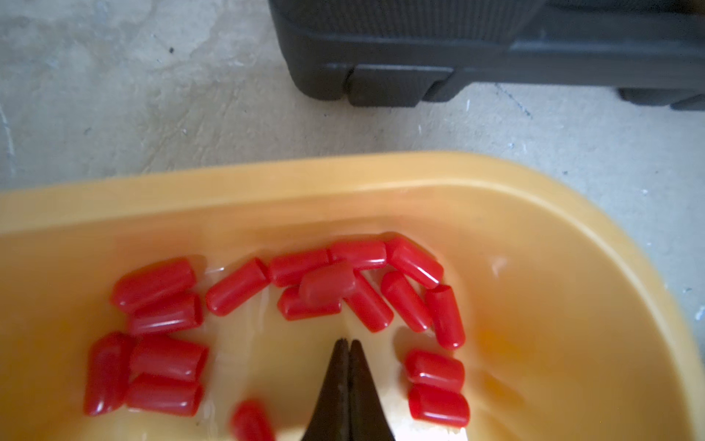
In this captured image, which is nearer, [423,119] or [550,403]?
[550,403]

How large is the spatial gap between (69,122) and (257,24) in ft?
0.27

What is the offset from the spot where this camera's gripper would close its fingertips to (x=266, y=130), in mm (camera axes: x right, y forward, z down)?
(-35, 8, -84)

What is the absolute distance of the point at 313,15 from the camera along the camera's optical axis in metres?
0.06

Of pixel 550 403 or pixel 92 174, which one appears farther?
pixel 92 174

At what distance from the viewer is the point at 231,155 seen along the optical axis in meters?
0.10

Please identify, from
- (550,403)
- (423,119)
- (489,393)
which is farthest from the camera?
(423,119)

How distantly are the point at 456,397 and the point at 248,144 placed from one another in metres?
0.12

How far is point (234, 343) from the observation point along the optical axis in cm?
9.3

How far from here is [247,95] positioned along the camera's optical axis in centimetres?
10.4

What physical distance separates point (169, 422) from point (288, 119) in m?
0.12

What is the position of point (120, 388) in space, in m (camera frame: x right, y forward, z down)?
(-0.076, 0.082, 0.054)

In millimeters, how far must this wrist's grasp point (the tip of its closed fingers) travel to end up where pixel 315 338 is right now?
15

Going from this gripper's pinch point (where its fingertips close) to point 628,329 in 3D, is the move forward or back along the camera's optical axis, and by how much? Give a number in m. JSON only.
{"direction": "back", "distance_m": 0.050}

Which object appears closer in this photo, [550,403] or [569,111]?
[550,403]

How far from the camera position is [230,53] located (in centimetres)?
10.4

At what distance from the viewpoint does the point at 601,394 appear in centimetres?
5.2

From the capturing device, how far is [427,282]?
9.5 cm

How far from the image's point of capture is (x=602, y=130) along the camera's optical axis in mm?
123

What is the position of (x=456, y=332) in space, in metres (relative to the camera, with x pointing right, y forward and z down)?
(0.040, 0.094, 0.041)

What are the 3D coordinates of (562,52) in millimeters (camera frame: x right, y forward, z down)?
(65, 76, -47)

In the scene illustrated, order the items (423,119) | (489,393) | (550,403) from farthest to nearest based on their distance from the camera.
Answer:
(423,119)
(489,393)
(550,403)

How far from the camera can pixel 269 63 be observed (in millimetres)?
106

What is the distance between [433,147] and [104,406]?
15.0 centimetres

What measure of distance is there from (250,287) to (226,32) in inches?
3.91

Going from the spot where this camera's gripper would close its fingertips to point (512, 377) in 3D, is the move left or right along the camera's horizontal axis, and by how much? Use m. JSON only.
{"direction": "right", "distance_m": 0.049}

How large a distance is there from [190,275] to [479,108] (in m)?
0.14
